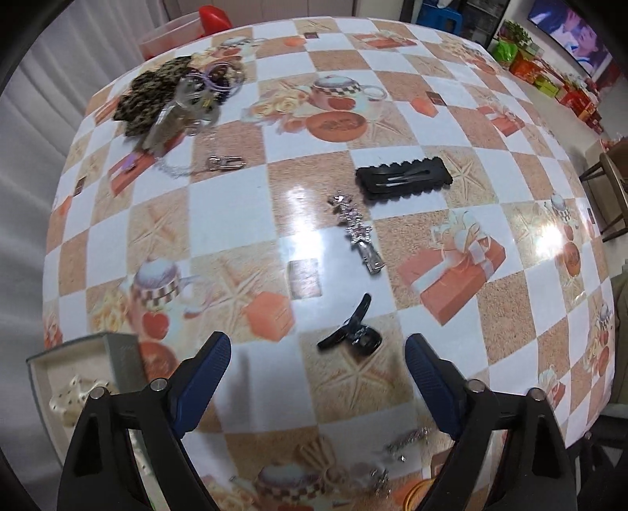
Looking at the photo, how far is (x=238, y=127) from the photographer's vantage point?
185mm

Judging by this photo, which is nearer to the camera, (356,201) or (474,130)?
(356,201)

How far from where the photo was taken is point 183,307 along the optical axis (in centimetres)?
15.0

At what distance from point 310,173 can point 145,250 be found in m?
0.14

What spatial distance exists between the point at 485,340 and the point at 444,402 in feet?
0.37

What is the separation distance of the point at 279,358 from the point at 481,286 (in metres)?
0.15

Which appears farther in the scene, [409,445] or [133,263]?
[133,263]

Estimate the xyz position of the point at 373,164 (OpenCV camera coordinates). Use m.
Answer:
(0.045, -0.081, 0.175)

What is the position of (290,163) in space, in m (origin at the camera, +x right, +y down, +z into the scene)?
(-0.020, -0.080, 0.174)

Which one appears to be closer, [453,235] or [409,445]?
[409,445]

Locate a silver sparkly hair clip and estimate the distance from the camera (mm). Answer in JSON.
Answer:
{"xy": [357, 232], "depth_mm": 161}

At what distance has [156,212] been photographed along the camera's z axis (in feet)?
0.55

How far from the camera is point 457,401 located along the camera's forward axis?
0.199 ft

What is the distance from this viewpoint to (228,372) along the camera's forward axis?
140 millimetres

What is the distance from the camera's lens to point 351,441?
0.424 feet

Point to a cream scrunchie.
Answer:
[74, 397]

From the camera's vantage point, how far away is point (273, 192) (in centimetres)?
16.8

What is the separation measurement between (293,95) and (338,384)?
0.25 metres

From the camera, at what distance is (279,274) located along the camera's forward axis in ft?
0.51
